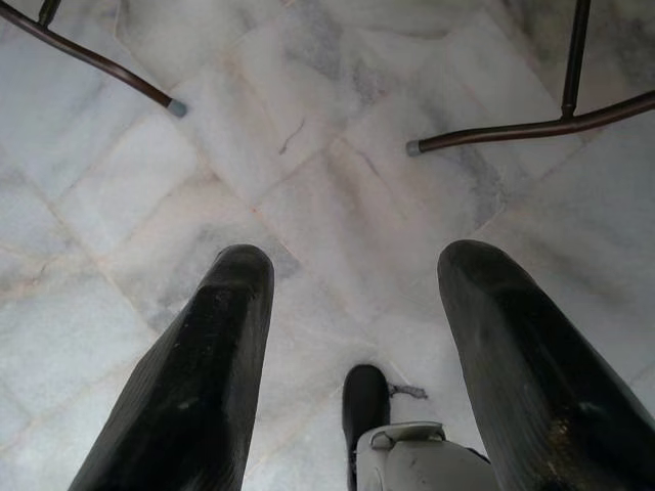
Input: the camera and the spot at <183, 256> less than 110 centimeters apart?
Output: yes
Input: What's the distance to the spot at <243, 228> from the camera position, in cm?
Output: 69.3 centimeters
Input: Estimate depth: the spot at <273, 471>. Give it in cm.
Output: 61.7 centimeters
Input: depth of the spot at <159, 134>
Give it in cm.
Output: 73.6 centimeters
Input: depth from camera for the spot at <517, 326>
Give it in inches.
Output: 2.6 inches
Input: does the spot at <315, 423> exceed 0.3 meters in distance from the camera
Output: yes
